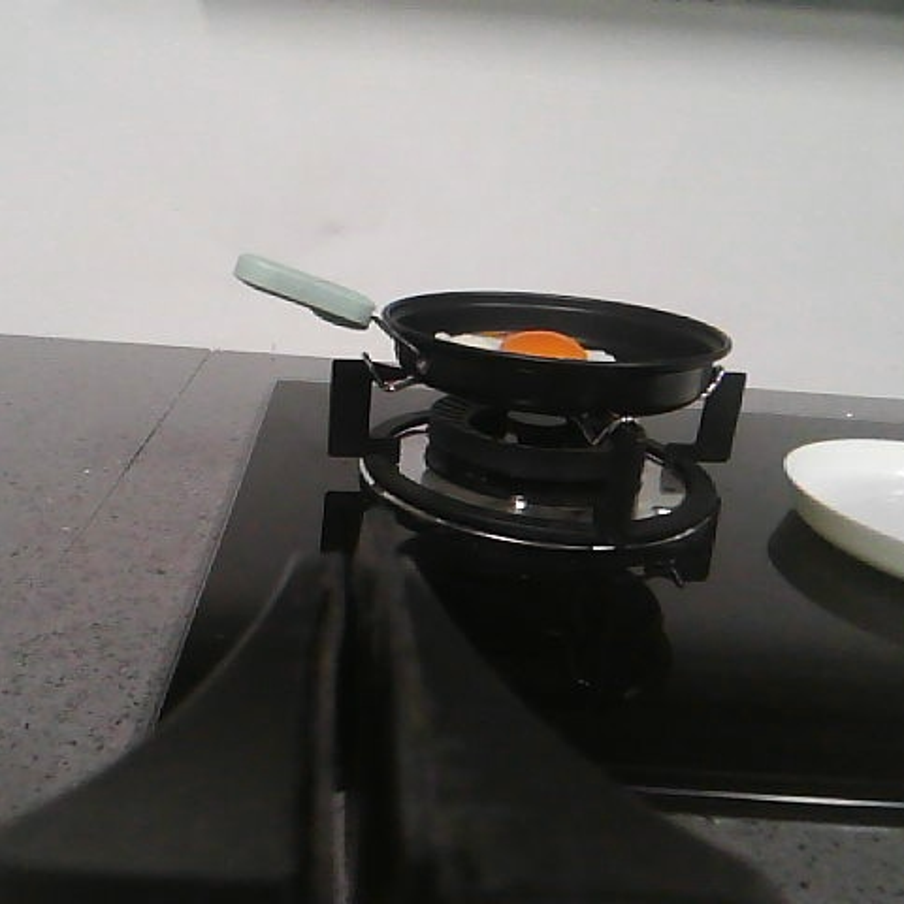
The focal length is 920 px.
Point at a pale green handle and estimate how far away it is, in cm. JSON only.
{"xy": [341, 306], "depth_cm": 40.2}
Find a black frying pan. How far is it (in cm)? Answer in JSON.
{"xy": [626, 330], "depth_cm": 50.5}
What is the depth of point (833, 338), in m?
0.744
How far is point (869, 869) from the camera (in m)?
0.236
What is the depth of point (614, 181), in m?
0.703
